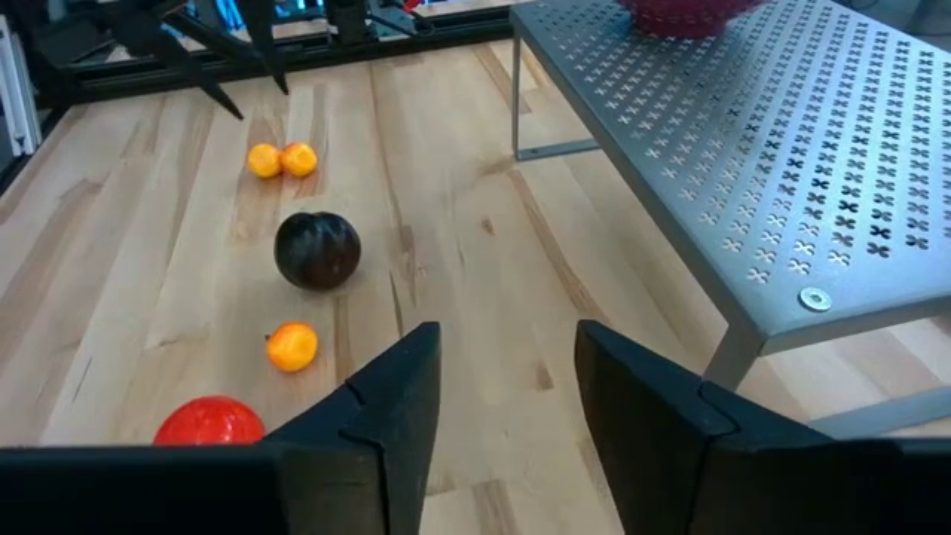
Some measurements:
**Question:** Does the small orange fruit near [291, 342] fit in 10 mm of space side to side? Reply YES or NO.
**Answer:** NO

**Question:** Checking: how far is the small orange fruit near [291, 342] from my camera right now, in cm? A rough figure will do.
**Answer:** Roughly 30 cm from the viewpoint.

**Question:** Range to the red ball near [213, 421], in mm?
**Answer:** Somewhere near 248 mm.

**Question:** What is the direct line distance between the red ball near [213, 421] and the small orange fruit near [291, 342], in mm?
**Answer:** Straight line: 67 mm.

